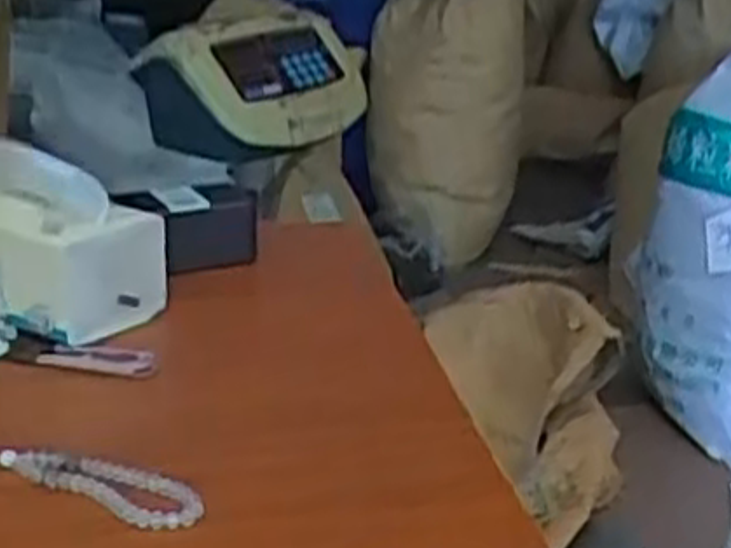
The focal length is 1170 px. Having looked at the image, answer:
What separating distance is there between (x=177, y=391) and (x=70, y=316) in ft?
0.297

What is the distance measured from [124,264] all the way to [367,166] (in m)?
1.490

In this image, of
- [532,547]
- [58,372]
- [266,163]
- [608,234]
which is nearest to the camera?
[532,547]

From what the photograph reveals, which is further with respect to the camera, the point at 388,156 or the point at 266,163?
the point at 388,156

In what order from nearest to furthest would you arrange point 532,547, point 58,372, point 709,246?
point 532,547 → point 58,372 → point 709,246

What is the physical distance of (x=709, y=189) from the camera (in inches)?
63.41

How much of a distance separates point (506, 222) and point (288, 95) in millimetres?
1310

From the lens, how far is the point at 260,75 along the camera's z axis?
1177mm

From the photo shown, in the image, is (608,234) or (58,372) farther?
(608,234)

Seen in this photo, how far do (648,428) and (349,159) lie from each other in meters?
0.729

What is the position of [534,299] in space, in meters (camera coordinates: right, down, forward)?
(0.202, 0.030, 1.385)

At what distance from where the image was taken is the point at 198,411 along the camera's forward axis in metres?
0.636

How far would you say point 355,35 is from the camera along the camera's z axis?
206.3cm

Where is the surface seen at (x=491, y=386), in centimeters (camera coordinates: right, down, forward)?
(14.7, 13.2, 136.2)

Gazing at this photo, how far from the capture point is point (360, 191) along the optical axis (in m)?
2.152

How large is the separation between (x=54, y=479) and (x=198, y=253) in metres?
0.275

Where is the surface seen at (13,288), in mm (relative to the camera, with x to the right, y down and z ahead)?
(-215, 9, 723)

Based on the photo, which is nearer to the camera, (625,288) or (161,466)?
(161,466)

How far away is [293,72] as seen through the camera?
4.007 ft

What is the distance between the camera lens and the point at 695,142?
5.366 ft

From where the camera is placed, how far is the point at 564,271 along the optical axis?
7.960 ft

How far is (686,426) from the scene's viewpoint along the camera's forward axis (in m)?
1.743

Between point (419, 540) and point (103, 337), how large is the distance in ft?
0.878
